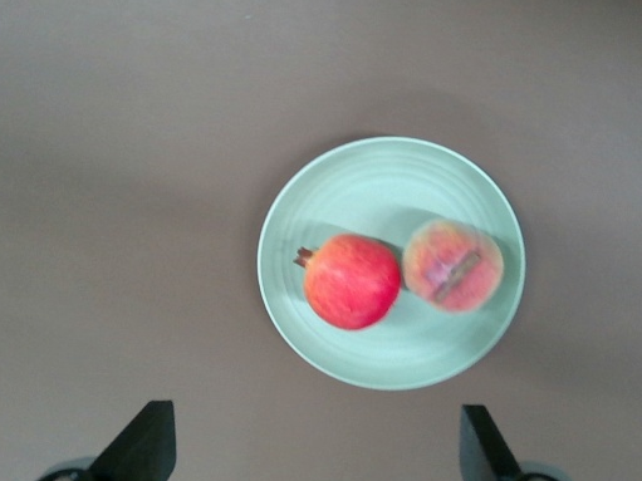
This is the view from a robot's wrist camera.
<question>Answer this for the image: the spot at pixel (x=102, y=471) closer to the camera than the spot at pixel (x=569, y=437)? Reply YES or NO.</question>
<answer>YES</answer>
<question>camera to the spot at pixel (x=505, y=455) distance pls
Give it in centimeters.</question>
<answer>11.5 centimeters</answer>
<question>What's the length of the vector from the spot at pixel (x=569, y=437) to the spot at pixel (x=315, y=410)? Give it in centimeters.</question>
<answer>24.5 centimeters</answer>
